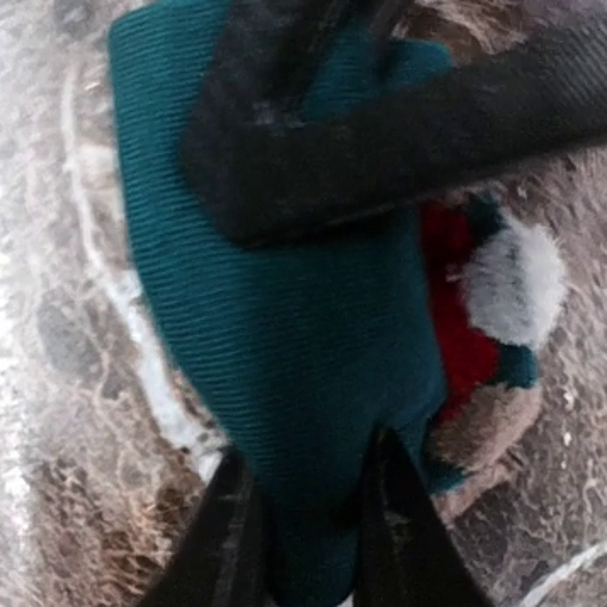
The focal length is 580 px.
The white pom-pom at (516,274) sits on which side of the fingers, left or right?
Answer:
Right
How far in front of the end effector tip, along its axis, is the white pom-pom at (516,274)?
Answer:
~22 mm
